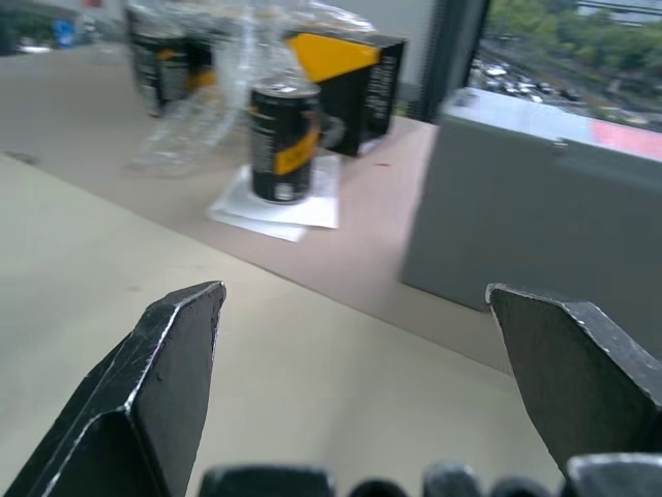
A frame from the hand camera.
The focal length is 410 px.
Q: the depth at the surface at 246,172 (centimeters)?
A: 37.5 cm
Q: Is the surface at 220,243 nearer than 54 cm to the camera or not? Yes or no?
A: Yes
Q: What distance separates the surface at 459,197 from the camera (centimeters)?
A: 23.1 cm
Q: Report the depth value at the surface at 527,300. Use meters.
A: 0.087 m
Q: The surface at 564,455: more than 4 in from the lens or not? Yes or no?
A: No
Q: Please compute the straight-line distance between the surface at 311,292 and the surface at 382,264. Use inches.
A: 2.4 in
